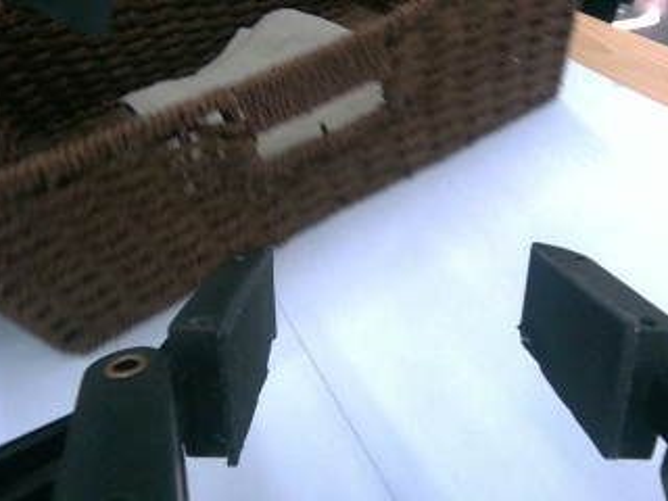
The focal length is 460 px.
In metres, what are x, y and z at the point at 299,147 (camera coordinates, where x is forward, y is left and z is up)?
(0.249, 0.018, 0.056)

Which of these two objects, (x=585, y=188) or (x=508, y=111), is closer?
(x=585, y=188)

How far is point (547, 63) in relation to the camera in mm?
299

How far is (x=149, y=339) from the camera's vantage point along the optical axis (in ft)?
0.878

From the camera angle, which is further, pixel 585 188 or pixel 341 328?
pixel 585 188

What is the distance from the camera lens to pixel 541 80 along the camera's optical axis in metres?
0.305

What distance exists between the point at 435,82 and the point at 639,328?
0.737 feet

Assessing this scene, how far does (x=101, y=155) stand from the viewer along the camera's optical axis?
196 mm

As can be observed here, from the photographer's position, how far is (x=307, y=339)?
0.248 meters

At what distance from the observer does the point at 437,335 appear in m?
0.235

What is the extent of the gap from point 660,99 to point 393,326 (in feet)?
0.950

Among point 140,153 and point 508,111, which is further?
point 508,111

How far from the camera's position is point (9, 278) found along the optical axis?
0.214m

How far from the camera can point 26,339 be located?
0.933 feet

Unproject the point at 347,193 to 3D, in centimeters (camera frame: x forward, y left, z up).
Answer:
(29.0, -0.9, 3.6)

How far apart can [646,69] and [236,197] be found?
13.98 inches

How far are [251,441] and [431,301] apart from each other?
0.116 meters

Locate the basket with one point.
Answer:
[126, 209]
